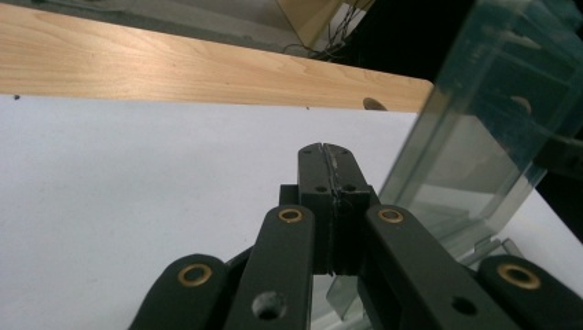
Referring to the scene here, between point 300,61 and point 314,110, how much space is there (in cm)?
11.6

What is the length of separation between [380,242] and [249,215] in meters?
0.13

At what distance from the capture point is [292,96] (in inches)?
12.42

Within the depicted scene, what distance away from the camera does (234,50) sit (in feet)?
1.02

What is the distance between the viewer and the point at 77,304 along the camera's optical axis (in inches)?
4.68

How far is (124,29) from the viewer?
0.25m

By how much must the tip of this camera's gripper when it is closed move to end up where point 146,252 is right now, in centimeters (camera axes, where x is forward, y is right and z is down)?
(2.9, -7.9, 3.4)

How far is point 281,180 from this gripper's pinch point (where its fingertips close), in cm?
10.0

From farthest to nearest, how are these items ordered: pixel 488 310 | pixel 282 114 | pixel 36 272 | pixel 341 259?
1. pixel 282 114
2. pixel 36 272
3. pixel 341 259
4. pixel 488 310

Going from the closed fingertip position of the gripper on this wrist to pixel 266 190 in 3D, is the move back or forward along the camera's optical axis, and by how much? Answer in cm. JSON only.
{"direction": "forward", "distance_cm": 8.6}

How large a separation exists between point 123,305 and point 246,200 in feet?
0.28

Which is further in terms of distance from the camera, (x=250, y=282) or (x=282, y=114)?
(x=282, y=114)

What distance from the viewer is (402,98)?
457mm

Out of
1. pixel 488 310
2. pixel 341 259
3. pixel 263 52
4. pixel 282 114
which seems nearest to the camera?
pixel 488 310

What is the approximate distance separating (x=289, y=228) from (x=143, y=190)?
0.386 feet

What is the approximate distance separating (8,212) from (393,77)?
493mm

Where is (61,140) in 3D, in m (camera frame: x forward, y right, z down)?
(0.150, -0.117, -0.012)

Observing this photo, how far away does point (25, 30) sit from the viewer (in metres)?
0.20

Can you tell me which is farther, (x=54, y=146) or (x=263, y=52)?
(x=263, y=52)

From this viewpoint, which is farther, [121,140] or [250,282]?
[121,140]

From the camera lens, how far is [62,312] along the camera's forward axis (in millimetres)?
115

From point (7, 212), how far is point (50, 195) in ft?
0.05

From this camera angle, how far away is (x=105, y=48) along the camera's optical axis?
8.87 inches

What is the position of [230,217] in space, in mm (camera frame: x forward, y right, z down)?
(175, -36, 31)

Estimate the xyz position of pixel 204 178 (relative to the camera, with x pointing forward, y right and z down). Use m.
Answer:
(0.181, -0.053, 0.008)

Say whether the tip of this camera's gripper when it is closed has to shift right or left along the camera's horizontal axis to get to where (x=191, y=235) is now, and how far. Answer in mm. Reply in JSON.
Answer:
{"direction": "left", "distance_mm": 62}

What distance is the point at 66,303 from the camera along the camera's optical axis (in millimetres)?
117
